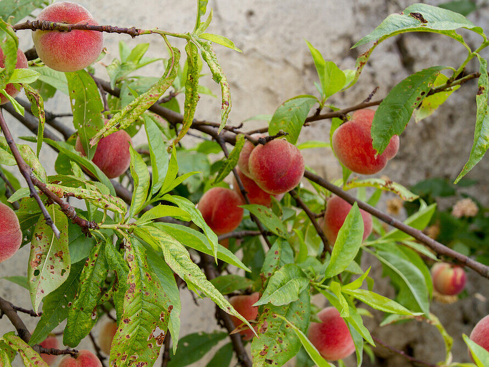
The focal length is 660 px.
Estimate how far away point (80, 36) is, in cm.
56.5
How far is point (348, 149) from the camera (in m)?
0.741
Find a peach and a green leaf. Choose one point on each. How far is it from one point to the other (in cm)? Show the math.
Peach: at (67, 41), depth ≈ 55.7 cm
Green leaf: at (139, 320), depth ≈ 53.9 cm
Difference in the image plane ≈ 23.9 cm
Depth difference = 55.7 - 53.9 = 1.8 cm
Distance = √(difference in the image plane² + depth difference²) = √(23.9² + 1.8²) = 24.0 cm
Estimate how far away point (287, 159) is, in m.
0.699
